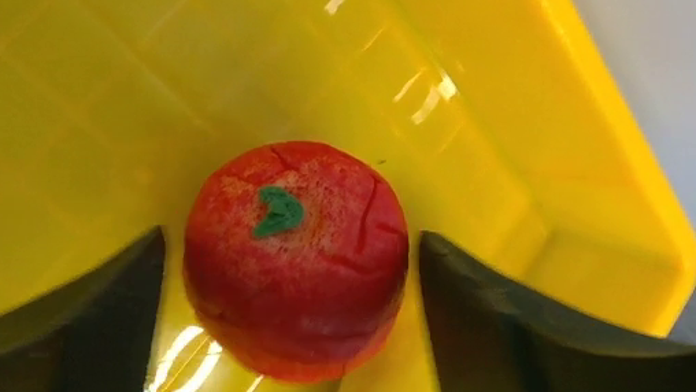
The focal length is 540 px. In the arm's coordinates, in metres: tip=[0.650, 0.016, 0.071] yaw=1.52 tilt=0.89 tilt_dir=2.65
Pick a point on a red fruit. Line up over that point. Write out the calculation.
Red fruit: pixel (303, 295)
Going straight down, the gripper lands at: (298, 238)
Error right in the image ≈ -0.010 m
Error up in the image ≈ -0.008 m
Image right, in the arm's axes = (cos(yaw), sin(yaw)) = (cos(1.52), sin(1.52)) = (0.051, 0.999)
Image up, in the arm's axes = (-sin(yaw), cos(yaw)) = (-0.999, 0.051)
Move = error right × image right + error up × image up = -0.010 × (0.051, 0.999) + (-0.008) × (-0.999, 0.051) = (0.007, -0.010) m
Goal = tip + move = (0.650, 0.016) + (0.007, -0.010) = (0.657, 0.006) m
Distance to move = √(0.007² + (-0.010)²) = 0.012 m
Lined up already (within 0.02 m)? 0.012 < 0.02, so yes
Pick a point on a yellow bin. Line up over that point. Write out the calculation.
Yellow bin: pixel (584, 115)
Going straight down, the gripper lands at: (298, 238)
Error right in the image ≈ 0.101 m
Error up in the image ≈ 0.034 m
Image right, in the arm's axes = (cos(yaw), sin(yaw)) = (cos(1.52), sin(1.52)) = (0.051, 0.999)
Image up, in the arm's axes = (-sin(yaw), cos(yaw)) = (-0.999, 0.051)
Move = error right × image right + error up × image up = 0.101 × (0.051, 0.999) + 0.034 × (-0.999, 0.051) = (-0.029, 0.103) m
Goal = tip + move = (0.650, 0.016) + (-0.029, 0.103) = (0.621, 0.119) m
Distance to move = √((-0.029)² + 0.103²) = 0.107 m
Lined up already (within 0.02 m)? 0.107 ≥ 0.02, so no
